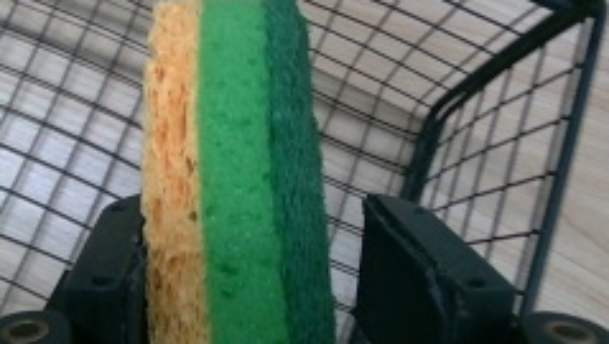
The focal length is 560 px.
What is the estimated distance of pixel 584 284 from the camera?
201 millimetres

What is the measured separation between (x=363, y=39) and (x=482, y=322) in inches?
5.81

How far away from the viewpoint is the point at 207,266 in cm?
8.0

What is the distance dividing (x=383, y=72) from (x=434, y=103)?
0.021 metres

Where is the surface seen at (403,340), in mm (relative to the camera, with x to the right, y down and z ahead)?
(15, 26, 87)

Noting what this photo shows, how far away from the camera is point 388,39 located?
0.679 ft

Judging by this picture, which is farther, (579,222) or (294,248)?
(579,222)

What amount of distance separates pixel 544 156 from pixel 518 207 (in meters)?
0.021

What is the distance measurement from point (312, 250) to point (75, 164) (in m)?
0.117

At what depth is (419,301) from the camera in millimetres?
82

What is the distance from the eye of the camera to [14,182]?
0.167 meters

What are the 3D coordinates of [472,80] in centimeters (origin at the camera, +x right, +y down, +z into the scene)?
(4.8, -2.7, 17.5)

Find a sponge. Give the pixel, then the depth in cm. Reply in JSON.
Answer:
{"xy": [243, 240], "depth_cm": 8.0}

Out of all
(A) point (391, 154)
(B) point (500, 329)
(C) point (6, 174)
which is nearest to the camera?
(B) point (500, 329)

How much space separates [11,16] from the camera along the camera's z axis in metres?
0.181

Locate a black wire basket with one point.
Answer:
(493,75)

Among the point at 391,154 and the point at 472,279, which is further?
the point at 391,154

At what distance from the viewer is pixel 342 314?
0.590 ft

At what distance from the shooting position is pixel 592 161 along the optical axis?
21.4 centimetres
